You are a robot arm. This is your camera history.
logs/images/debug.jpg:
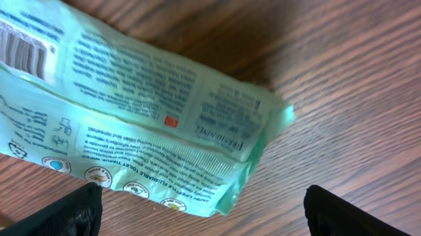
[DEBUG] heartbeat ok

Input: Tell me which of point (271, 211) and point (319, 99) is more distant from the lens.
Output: Point (271, 211)
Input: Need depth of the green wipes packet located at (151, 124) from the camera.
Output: 89 mm
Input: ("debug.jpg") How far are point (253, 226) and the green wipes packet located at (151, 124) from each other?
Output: 109 mm
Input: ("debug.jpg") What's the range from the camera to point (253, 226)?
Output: 148 mm
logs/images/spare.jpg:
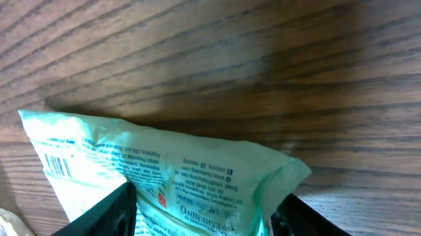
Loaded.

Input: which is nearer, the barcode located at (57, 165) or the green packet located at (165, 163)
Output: The green packet
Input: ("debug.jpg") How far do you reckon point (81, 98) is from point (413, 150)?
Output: 170 mm
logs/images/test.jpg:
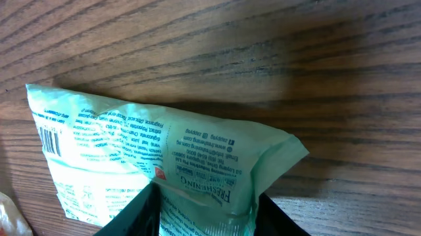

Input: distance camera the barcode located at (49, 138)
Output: 106 mm
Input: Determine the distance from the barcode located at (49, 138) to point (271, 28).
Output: 115 mm
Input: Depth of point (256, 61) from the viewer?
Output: 79 mm
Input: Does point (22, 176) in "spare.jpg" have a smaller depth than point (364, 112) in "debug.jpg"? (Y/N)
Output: N
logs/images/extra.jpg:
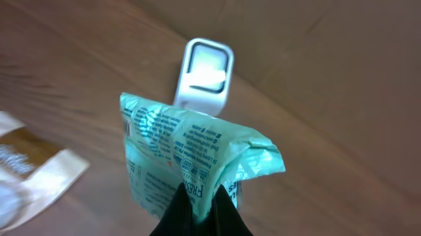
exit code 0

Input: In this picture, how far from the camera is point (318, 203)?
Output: 431 mm
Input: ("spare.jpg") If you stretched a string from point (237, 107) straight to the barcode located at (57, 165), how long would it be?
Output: 104 mm
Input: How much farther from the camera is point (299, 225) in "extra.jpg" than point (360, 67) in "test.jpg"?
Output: 332 mm
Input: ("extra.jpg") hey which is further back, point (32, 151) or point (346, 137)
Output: Point (346, 137)
